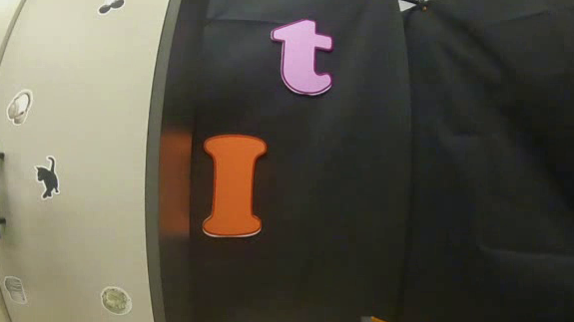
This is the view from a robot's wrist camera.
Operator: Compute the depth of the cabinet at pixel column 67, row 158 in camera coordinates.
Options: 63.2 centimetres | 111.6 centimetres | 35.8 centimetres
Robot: 35.8 centimetres
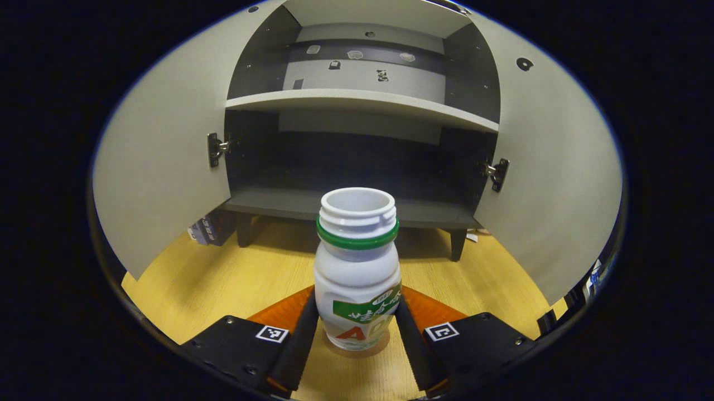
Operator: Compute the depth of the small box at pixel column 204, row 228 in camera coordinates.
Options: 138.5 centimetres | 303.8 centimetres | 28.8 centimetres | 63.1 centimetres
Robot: 28.8 centimetres
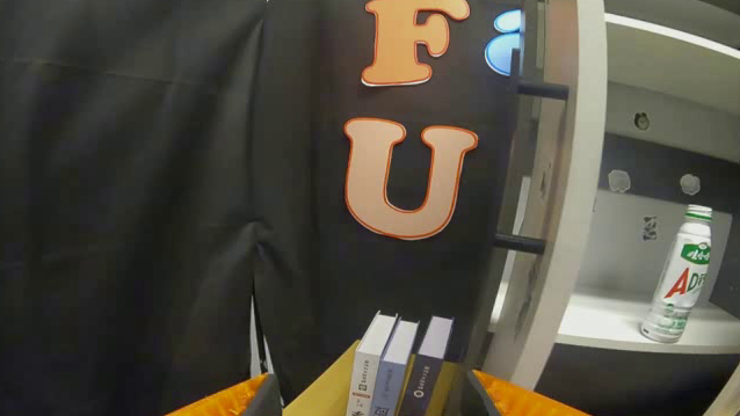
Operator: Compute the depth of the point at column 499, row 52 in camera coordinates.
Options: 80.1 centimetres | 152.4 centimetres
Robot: 80.1 centimetres
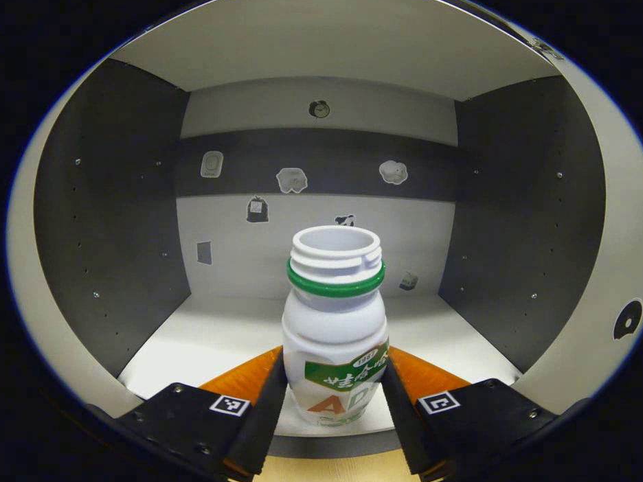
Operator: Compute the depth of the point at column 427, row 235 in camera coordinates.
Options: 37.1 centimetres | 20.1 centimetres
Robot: 37.1 centimetres
